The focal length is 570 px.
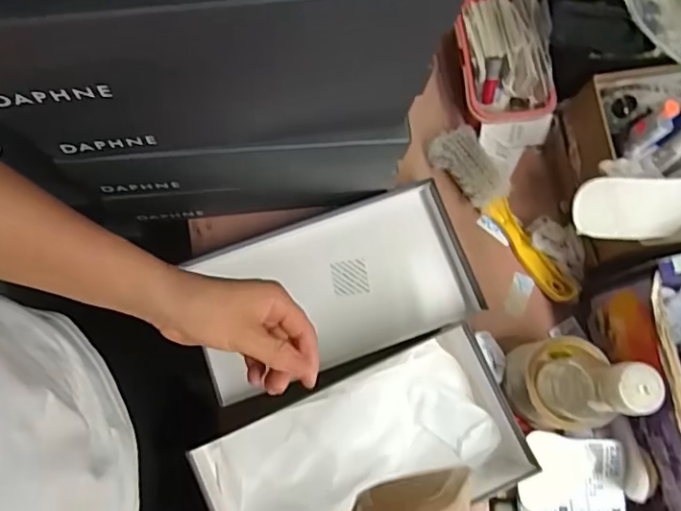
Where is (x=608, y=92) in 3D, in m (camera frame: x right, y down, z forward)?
(0.284, -0.172, 0.630)

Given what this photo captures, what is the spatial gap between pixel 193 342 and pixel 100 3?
0.231 metres

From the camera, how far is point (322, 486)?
567mm

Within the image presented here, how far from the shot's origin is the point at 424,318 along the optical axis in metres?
0.638

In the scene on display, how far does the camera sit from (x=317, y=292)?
25.38 inches

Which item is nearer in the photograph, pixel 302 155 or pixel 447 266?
pixel 302 155

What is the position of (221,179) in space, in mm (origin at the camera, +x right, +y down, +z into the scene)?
(-114, -72, 543)

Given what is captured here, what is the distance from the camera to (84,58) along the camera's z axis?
0.322 metres

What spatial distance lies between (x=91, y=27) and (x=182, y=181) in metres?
0.245

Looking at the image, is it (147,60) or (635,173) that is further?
(635,173)

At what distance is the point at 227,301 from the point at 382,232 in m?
0.294

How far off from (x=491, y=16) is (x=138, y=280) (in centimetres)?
52.2

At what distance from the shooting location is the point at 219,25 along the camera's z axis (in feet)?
1.032

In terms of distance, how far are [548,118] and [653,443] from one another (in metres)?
0.361

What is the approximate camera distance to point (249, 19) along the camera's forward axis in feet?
1.033

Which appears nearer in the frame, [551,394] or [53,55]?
[53,55]

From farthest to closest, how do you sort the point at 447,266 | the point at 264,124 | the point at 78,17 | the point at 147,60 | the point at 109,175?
the point at 447,266
the point at 109,175
the point at 264,124
the point at 147,60
the point at 78,17

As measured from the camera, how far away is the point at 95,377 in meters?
0.442

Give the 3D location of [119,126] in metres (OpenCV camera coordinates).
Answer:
(-0.163, -0.094, 0.416)

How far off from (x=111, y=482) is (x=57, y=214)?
189 mm

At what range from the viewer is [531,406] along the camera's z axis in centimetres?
57.3

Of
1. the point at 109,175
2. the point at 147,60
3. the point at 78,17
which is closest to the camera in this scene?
the point at 78,17

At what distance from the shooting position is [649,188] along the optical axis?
1.813 ft
